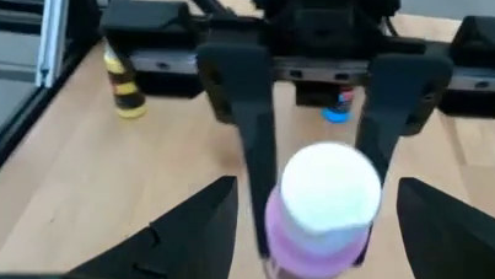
> Give your best guess for how wide the white cap @ [331, 183] is. Give it in cm.
around 2.7 centimetres
